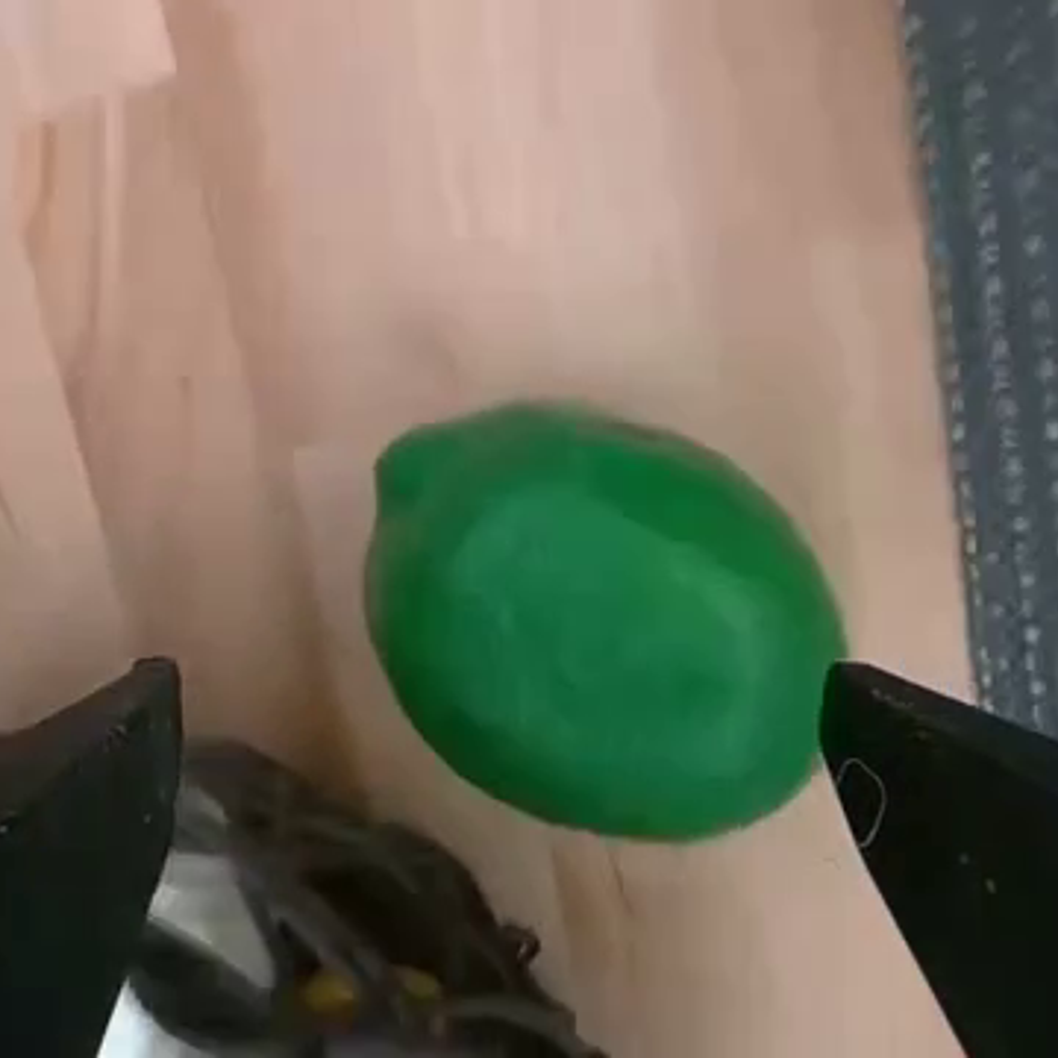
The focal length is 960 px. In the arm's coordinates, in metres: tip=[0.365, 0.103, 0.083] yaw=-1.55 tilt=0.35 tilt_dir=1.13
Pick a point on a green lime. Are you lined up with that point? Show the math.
Green lime: pixel (598, 621)
Spot straight below the gripper: (565, 620)
Offset right in the image ≈ 0.004 m
Offset up in the image ≈ 0.000 m
Image right, in the arm's axes = (cos(yaw), sin(yaw)) = (cos(-1.55), sin(-1.55)) = (0.021, -1.000)
Image up, in the arm's axes = (-sin(yaw), cos(yaw)) = (1.000, 0.021)
Move = offset right × image right + offset up × image up = 0.004 × (0.021, -1.000) + 0.000 × (1.000, 0.021) = (0.000, -0.004) m
Target = tip + move = (0.365, 0.103) + (0.000, -0.004) = (0.365, 0.099) m
Length of the move = √(0.000² + (-0.004)²) = 0.004 m
Lined up (within 0.02 m)? 0.004 < 0.02, so yes
